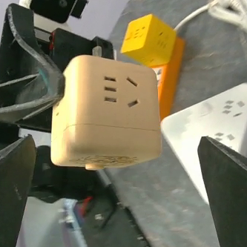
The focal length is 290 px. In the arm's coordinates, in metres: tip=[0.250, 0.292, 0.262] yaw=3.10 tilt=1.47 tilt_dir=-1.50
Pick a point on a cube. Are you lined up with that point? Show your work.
Cube: pixel (105, 111)
Going straight down, the gripper lands at: (141, 154)
Gap right in the image ≈ -0.004 m
Gap up in the image ≈ 0.020 m
Image right, in the arm's axes = (cos(yaw), sin(yaw)) = (cos(3.10), sin(3.10)) = (-0.999, 0.042)
Image up, in the arm's axes = (-sin(yaw), cos(yaw)) = (-0.042, -0.999)
Move = gap right · image right + gap up · image up = -0.004 · (-0.999, 0.042) + 0.020 · (-0.042, -0.999) = (0.003, -0.020) m
New position = tip + move = (0.250, 0.292) + (0.003, -0.020) = (0.253, 0.272) m
Length of the move = √(0.003² + (-0.020)²) = 0.02022 m
Lined up (within 0.02 m)? 0.02022 ≥ 0.02, so no
